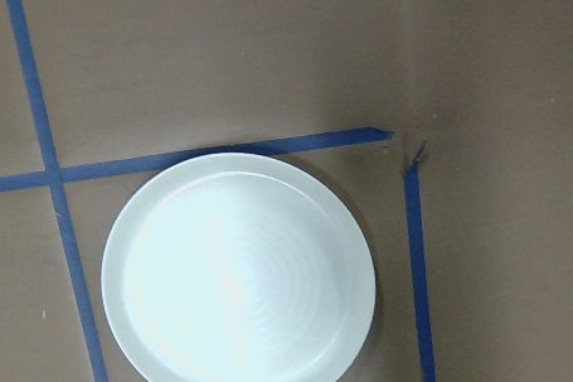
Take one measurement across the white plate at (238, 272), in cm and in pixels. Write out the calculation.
Actual span ≈ 16.6 cm
Edges: (115, 223), (361, 346)
Span in the image = √((361 - 115)² + (346 - 223)²) = 275 px
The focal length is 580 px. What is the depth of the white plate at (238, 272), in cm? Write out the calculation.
Distance = focal length × actual span / span in the image = 580 × 16.6 / 275 = 35.0 cm
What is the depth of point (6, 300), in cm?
36.4
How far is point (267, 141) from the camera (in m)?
0.340
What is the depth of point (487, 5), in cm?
32.2
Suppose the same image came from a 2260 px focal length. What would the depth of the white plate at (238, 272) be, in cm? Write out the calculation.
Distance = focal length × actual span / span in the image = 2260 × 16.6 / 275 = 136.4 cm
